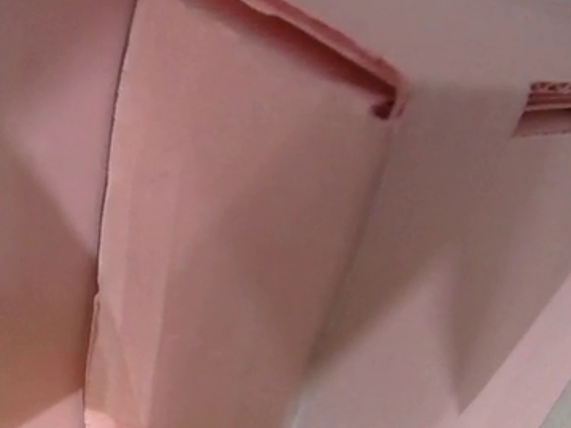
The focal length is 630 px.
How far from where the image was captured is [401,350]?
0.072 metres

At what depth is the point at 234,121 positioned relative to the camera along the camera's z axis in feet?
0.205

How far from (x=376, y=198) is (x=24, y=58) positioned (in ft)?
0.137

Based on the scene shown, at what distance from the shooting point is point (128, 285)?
0.274 ft

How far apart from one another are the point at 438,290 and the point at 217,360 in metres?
0.026

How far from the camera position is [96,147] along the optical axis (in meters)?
0.080

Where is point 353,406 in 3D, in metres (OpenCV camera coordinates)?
(0.008, 0.022, 0.071)

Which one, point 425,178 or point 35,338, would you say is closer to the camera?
point 425,178

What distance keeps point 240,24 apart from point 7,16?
24mm

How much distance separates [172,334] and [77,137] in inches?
1.05

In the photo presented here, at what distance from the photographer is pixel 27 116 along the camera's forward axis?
0.072 m

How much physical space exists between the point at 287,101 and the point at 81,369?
0.060 m

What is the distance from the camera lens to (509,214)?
7.2 cm

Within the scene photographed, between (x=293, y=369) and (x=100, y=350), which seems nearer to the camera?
(x=293, y=369)

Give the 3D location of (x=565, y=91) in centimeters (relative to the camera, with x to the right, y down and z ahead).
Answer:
(3.0, -1.3, 6.7)

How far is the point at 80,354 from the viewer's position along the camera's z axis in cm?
9.3

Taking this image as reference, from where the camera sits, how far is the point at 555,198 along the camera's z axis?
7.9cm

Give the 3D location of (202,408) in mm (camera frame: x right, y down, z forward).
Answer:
(-10, 23, 73)

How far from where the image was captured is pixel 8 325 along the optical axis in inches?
3.23
